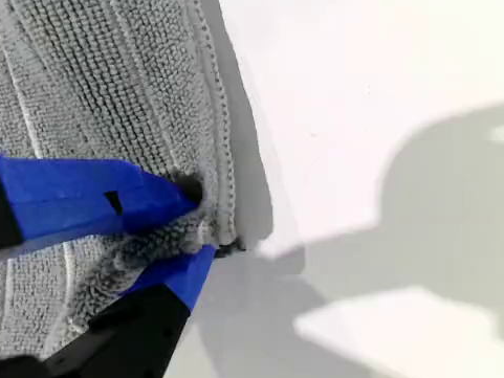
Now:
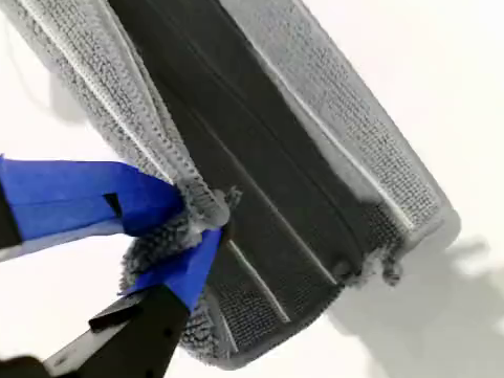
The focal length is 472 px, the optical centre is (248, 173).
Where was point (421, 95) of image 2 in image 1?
out of view
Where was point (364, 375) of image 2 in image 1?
[197, 343]
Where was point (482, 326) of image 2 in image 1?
[356, 296]
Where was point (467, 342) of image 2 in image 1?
[334, 314]
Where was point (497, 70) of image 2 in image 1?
out of view
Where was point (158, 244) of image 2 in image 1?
on the gripper
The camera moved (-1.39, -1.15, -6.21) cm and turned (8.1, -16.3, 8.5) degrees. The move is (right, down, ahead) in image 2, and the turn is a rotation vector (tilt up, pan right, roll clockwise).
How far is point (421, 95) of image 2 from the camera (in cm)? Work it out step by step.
In image 1: out of view, so can't triangulate
Depth by eye ≈ 17.2 cm
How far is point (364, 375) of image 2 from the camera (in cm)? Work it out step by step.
In image 1: (197, 343)
Lens distortion: small
With the camera's turn undone = (197, 343) rotated by (-8.1, 16.3, -8.5) degrees = (367, 423)
Parallax in y = 423 - 375 = 48 px
Pixels from centre = 423 - 173 = 250 px
Depth = (focal length * move down - pixels from centre * move ahead) / parallax = (472 * (-1.15) - 250 * (-6.21)) / 48 = (-542.8 - (-1552.5)) / 48 = 1009.7 / 48 = 21.0 cm
